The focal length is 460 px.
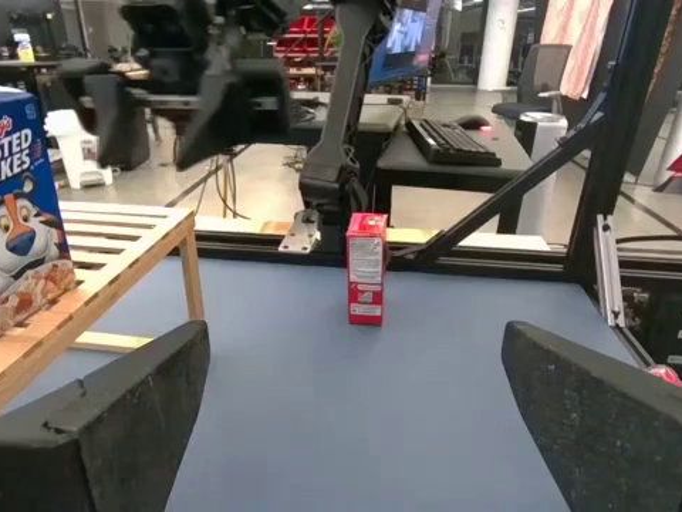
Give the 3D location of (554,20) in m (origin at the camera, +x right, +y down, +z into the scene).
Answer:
(2.084, -2.298, 4.596)

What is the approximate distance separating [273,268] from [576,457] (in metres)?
0.63

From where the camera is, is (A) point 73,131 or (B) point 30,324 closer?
(B) point 30,324

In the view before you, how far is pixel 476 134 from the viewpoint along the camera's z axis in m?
1.33

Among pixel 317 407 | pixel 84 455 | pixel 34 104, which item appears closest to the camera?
pixel 84 455

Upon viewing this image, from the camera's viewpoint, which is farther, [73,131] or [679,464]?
[73,131]

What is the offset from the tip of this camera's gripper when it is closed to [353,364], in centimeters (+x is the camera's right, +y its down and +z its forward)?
(0.8, 9.7, 38.7)

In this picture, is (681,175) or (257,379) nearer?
(257,379)

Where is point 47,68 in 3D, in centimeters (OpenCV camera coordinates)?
(-246.1, -156.8, 371.2)

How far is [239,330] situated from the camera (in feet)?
1.79

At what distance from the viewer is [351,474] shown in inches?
14.57

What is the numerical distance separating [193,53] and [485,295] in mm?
474

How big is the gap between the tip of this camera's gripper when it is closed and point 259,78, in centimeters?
28.8

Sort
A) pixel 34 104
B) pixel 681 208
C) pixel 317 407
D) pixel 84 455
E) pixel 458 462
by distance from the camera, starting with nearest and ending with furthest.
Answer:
1. pixel 84 455
2. pixel 34 104
3. pixel 458 462
4. pixel 317 407
5. pixel 681 208

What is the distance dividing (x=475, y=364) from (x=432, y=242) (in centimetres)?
23.0

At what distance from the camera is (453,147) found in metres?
1.06

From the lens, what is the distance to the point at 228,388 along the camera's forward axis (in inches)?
17.89

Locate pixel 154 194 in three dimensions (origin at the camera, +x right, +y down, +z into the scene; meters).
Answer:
(-1.461, -0.483, 3.520)

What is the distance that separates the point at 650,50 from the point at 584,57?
4.54 metres

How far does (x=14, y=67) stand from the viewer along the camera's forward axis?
3.60 metres

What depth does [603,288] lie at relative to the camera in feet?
2.00

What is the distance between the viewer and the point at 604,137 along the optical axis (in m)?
0.59

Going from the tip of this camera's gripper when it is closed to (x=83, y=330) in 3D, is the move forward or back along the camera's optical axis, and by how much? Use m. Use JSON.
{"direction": "forward", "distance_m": 0.167}

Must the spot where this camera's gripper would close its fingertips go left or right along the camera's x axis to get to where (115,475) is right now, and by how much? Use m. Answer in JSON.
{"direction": "left", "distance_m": 0.037}

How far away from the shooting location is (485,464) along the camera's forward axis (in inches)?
15.14

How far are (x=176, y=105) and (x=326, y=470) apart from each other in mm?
316

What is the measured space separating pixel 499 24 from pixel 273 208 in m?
3.21
